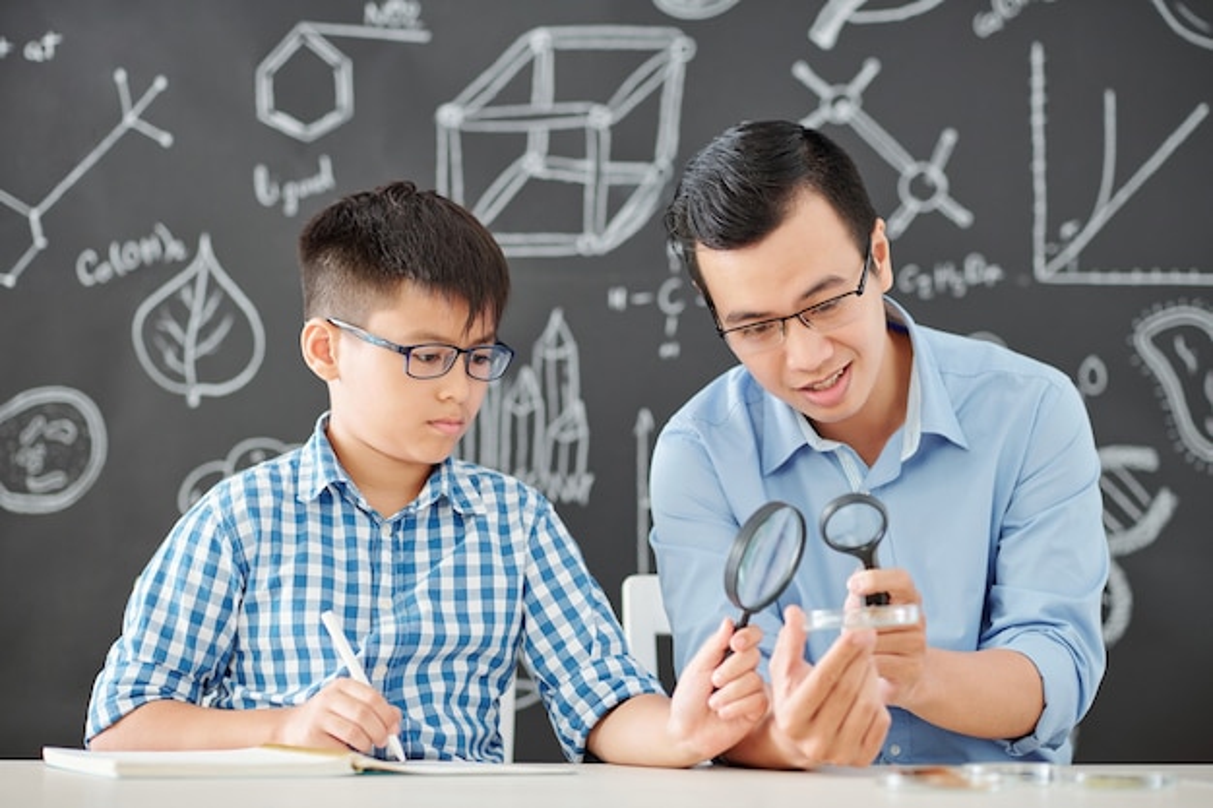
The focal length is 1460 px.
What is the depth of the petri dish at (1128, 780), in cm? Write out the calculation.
Endpoints: (1072, 780), (1172, 780)
Actual size ~ 9.5 cm
Size in the image = 1172 - 1072 = 100 px
Depth = focal length * actual size / size in the image = 1460 * 9.5 / 100 = 138.7 cm
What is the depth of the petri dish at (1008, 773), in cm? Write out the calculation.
Endpoints: (967, 769), (1059, 772)
Actual size ~ 9.0 cm
Size in the image = sqrt((1059 - 967)**2 + (772 - 769)**2) = 92 px
Depth = focal length * actual size / size in the image = 1460 * 9.0 / 92 = 142.8 cm
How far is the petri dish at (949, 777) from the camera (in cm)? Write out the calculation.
Endpoints: (882, 778), (1000, 778)
Actual size ~ 11.2 cm
Size in the image = 1000 - 882 = 118 px
Depth = focal length * actual size / size in the image = 1460 * 11.2 / 118 = 138.6 cm
